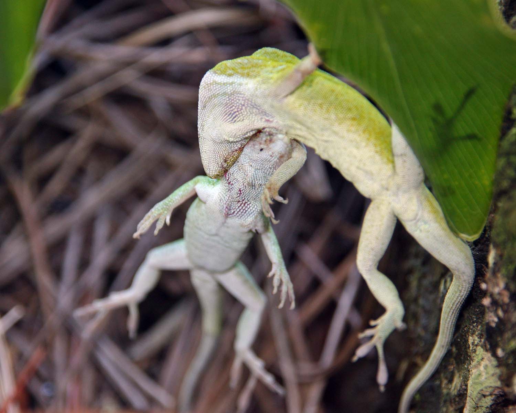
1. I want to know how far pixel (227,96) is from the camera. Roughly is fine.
about 5 in
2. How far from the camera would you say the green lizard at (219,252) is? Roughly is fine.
about 5 in
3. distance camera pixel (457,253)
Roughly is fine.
about 5 in
